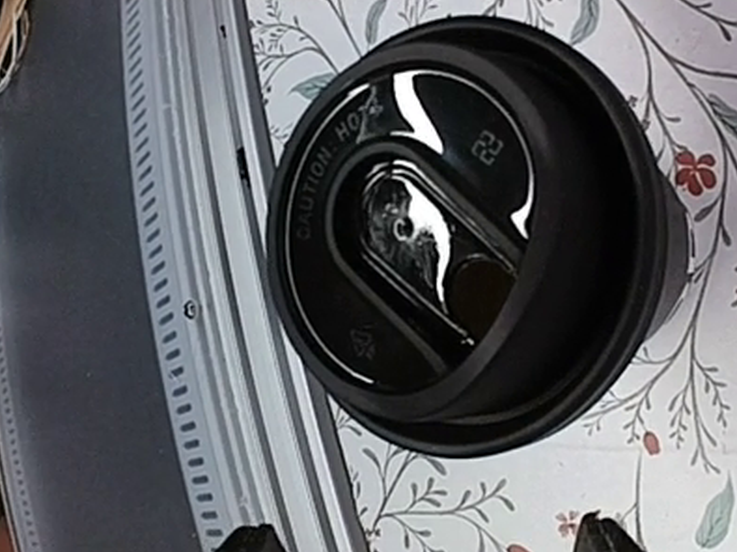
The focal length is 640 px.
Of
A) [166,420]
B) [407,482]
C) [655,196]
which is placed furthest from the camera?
[166,420]

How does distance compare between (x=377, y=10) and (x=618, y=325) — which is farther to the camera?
(x=377, y=10)

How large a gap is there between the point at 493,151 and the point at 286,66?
241mm

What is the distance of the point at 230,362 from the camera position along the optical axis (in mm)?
339

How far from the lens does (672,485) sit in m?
0.190

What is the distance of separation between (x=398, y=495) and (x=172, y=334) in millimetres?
182

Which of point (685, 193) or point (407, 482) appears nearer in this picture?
point (685, 193)

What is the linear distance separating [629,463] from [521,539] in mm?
55

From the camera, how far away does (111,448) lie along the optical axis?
1.434 feet

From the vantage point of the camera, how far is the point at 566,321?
0.332ft

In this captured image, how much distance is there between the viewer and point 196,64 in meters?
0.373

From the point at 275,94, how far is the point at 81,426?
1.050ft

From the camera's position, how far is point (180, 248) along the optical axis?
1.218 feet

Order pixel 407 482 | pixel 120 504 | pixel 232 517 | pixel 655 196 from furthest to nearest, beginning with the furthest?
1. pixel 120 504
2. pixel 232 517
3. pixel 407 482
4. pixel 655 196

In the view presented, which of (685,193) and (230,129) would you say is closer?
(685,193)

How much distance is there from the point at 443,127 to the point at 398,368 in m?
0.043

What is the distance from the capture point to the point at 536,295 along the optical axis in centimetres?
9.6

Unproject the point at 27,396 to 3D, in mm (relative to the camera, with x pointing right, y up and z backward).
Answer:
(-337, -122, -561)

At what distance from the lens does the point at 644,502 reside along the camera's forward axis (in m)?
0.196

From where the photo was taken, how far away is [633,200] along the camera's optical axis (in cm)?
10.2

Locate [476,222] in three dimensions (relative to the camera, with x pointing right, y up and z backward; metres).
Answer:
(0.018, 0.009, -0.104)

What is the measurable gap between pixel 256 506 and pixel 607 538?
0.889ft

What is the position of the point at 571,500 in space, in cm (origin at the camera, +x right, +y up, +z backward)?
(7.2, -8.3, -21.4)
